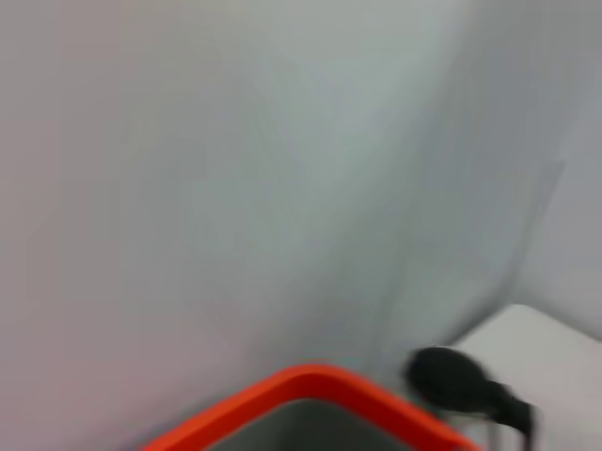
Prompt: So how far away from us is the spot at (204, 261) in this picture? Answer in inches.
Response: 14 inches

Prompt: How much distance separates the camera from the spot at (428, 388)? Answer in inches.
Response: 20 inches

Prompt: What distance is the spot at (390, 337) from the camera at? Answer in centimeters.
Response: 59 centimeters

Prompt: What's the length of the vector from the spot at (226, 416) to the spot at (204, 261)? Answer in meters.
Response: 0.10 meters

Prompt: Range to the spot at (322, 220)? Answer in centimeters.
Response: 42 centimeters

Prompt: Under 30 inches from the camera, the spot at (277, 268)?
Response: yes

